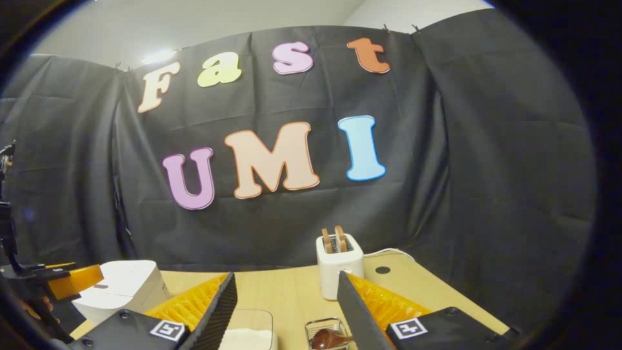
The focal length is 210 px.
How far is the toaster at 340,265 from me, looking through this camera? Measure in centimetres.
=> The camera is 47.9 centimetres from the toaster at 340,265.
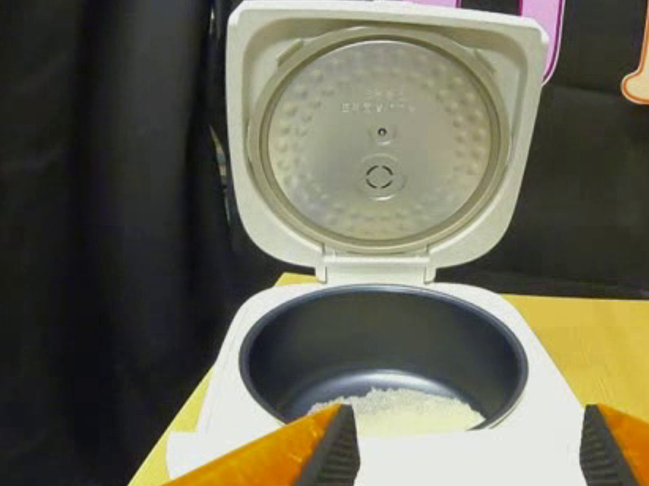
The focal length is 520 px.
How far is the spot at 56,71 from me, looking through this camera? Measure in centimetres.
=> The camera is 53.1 centimetres from the spot at 56,71.
